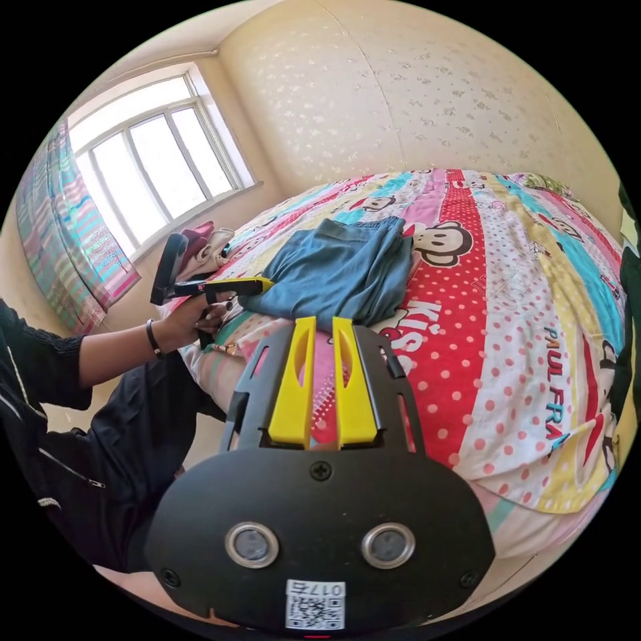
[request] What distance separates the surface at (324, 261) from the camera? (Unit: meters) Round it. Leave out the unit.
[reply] 0.27
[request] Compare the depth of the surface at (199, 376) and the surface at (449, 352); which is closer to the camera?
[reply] surface at (449, 352)
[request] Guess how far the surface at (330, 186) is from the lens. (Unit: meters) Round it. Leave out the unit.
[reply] 1.16
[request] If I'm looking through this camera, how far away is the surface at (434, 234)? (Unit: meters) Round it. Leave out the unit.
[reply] 0.29
